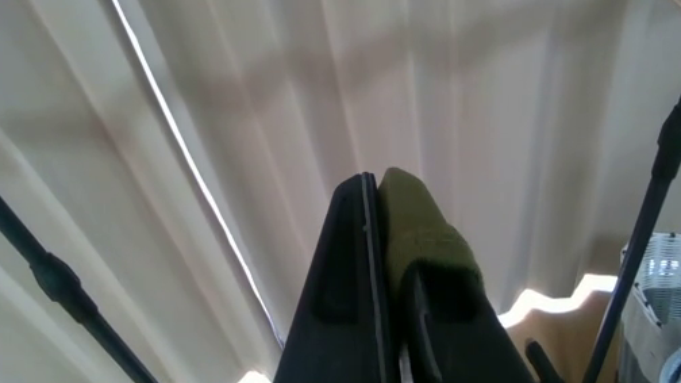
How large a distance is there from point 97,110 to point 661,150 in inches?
30.48

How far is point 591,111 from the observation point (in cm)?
80.2

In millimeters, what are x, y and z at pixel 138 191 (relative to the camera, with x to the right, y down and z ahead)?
(-363, 0, 792)

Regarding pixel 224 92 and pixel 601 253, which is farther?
pixel 601 253

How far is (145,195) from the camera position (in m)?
0.80

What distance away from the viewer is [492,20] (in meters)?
0.68

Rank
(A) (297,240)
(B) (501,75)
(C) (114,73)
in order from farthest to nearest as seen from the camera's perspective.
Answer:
1. (A) (297,240)
2. (B) (501,75)
3. (C) (114,73)

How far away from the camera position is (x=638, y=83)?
78.5cm

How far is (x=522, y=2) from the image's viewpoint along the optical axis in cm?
66.0

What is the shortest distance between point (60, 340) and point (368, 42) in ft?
3.01

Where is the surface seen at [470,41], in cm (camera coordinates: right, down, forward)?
(20.3, -23.5, 69.7)

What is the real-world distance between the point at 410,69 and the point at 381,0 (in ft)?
0.36

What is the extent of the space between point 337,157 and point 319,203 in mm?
96

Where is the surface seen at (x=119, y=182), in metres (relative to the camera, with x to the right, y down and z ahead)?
(-0.382, -0.016, 0.762)

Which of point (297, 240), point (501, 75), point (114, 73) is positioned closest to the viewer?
point (114, 73)

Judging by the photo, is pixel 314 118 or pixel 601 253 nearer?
pixel 314 118

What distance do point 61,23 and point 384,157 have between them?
0.52 m

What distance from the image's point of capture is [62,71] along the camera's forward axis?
2.103ft

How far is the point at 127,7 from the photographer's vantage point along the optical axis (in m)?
0.56

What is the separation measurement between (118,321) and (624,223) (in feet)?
3.85

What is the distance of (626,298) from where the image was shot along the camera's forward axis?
2.227 ft

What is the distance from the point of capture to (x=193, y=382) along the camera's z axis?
108.7 cm

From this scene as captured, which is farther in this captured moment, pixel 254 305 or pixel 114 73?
pixel 254 305
